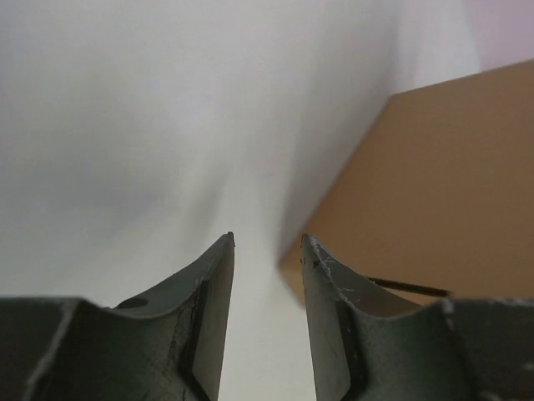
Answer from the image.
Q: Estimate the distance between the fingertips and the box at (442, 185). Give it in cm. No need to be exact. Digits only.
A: 14
